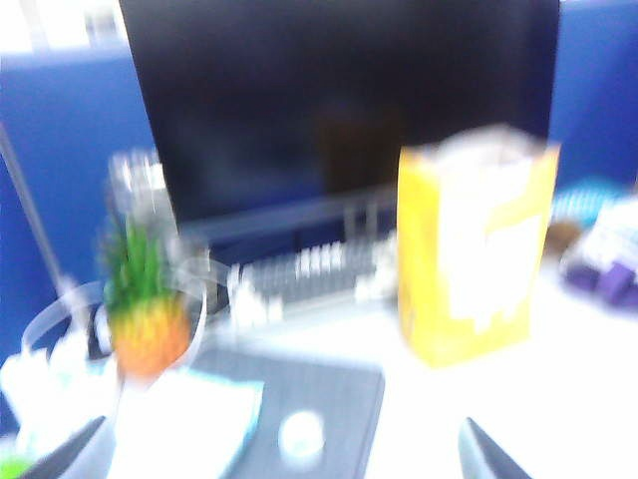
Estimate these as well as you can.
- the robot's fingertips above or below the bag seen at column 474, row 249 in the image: below
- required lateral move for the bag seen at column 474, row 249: right
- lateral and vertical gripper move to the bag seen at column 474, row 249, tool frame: right: 0.165 meters, down: 0.168 meters
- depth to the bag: 0.493 meters
